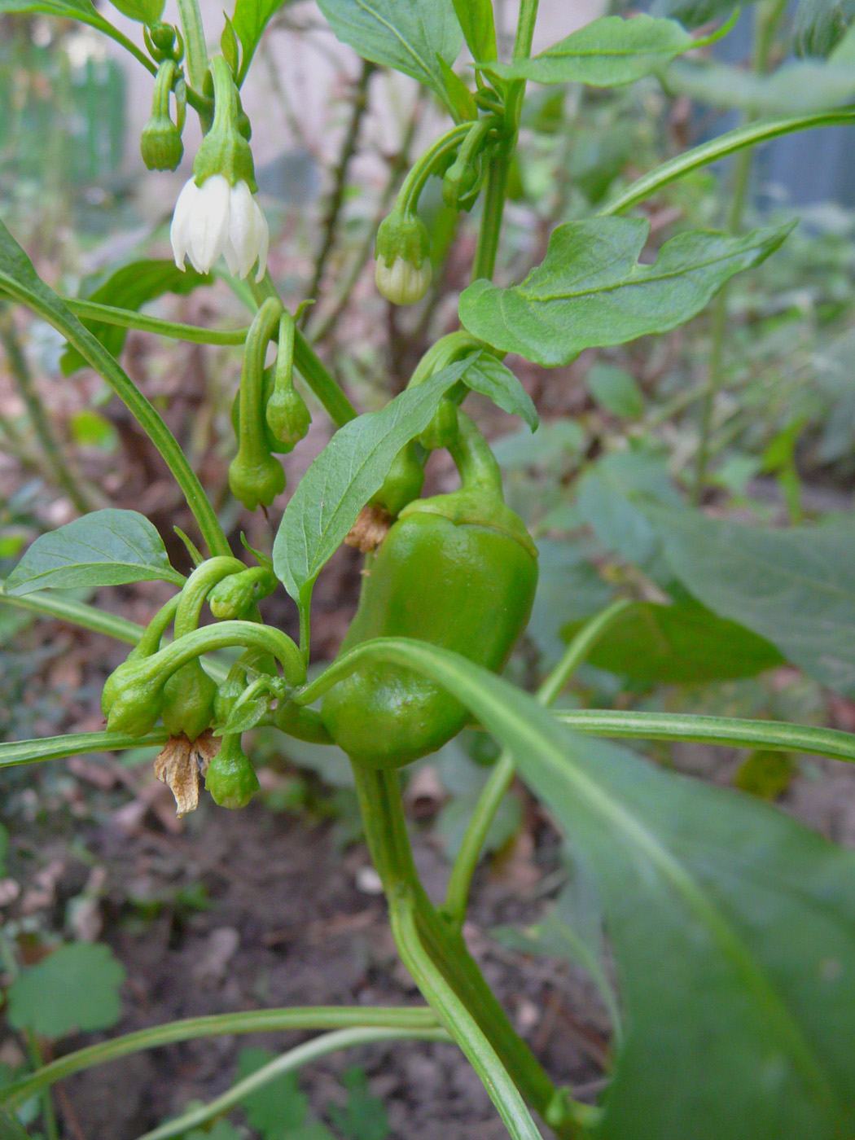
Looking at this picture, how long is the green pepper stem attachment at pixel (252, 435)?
~3.1 centimeters

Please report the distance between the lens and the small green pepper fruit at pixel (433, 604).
~16.7 centimeters

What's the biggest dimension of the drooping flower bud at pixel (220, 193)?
~3.0 centimeters

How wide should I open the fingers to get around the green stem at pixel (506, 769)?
~0.3 centimeters

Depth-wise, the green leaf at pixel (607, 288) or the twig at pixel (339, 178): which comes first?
The green leaf

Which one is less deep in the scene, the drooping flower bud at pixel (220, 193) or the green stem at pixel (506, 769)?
The drooping flower bud

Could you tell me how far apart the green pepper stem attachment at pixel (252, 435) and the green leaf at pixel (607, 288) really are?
~5.4 centimeters

